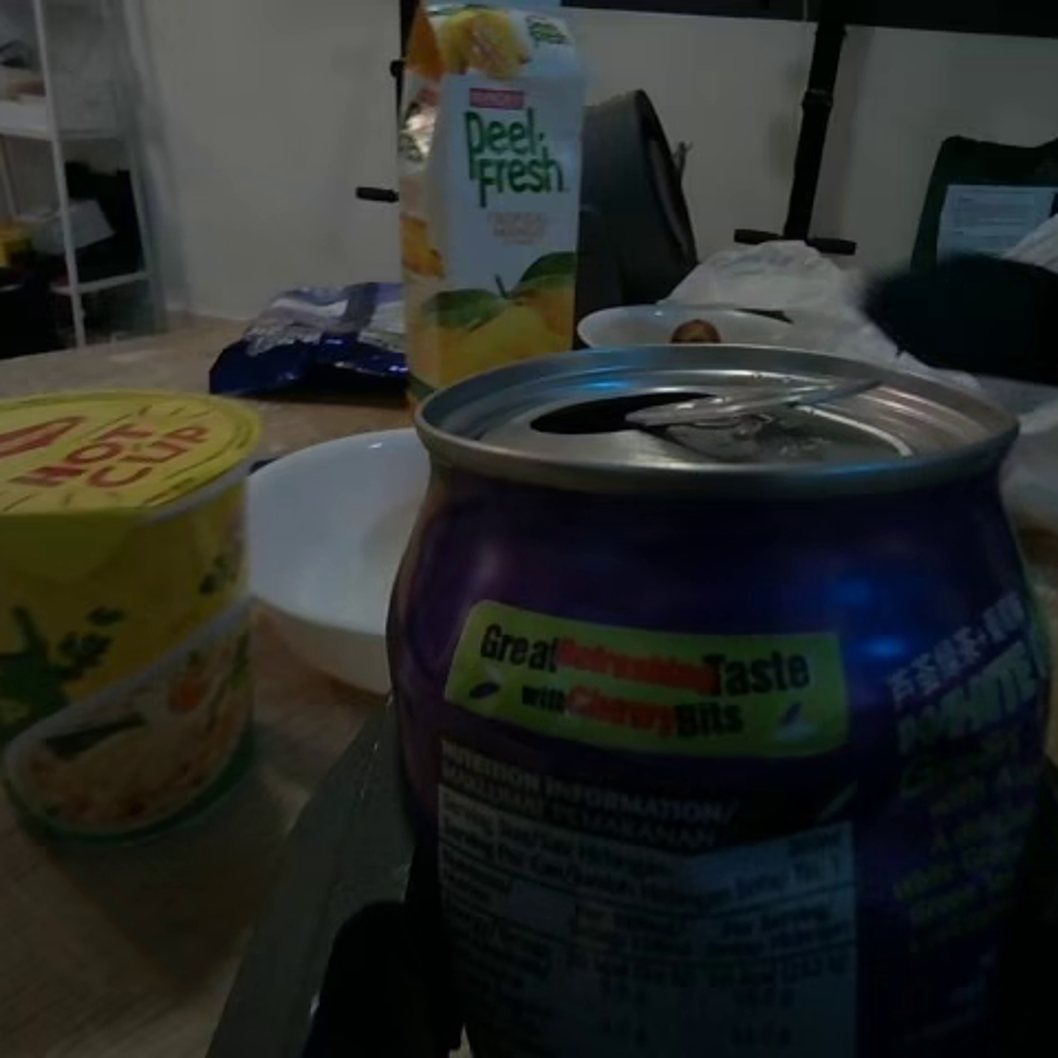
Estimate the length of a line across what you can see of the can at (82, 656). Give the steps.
Real size: about 12.7 cm
Edges: (82, 393), (82, 838)
Size in the image = 838 - 393 = 445 px
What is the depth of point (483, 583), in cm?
6.2
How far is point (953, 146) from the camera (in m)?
0.468
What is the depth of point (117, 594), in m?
0.209
